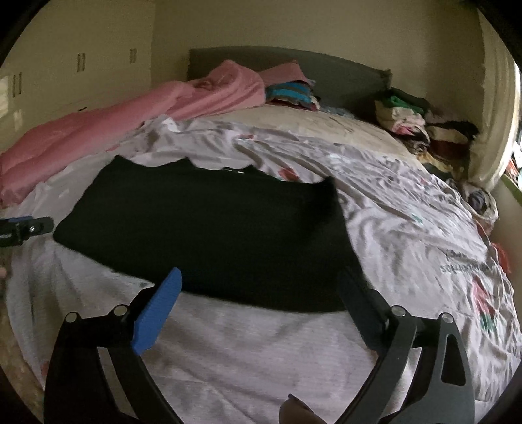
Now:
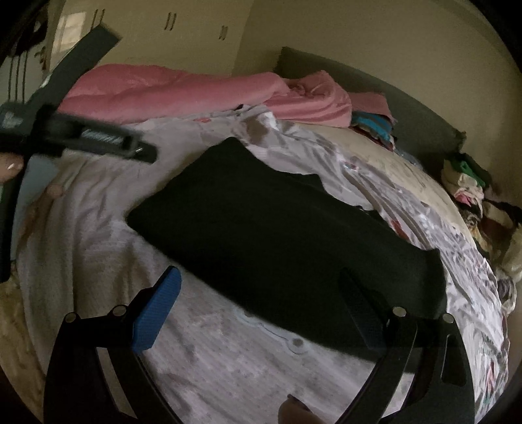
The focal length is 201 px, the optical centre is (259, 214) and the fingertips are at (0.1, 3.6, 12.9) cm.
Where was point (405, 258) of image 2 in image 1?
[279, 196]
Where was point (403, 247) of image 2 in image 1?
[278, 188]
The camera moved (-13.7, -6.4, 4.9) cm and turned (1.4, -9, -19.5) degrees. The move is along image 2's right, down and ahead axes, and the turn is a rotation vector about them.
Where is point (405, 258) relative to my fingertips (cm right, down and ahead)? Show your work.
In image 1: (279, 196)
Lens distortion: too large to triangulate
Depth by eye ≈ 23.3 cm
Right of the camera ≈ 21.6 cm
Down from the camera ≈ 6.5 cm
Offset = (right, down, depth) − fingertips = (21.6, 6.5, 23.3) − (0.1, 3.6, 12.9) = (21.5, 2.9, 10.4) cm
Between the fingers? no
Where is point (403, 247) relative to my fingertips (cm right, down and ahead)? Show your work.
In image 1: (278, 188)
Lens distortion: too large to triangulate
Depth by eye ≈ 25.2 cm
Right of the camera ≈ 22.7 cm
Down from the camera ≈ 5.2 cm
Offset = (right, down, depth) − fingertips = (22.7, 5.2, 25.2) − (0.1, 3.6, 12.9) = (22.6, 1.6, 12.3) cm
Between the fingers? no
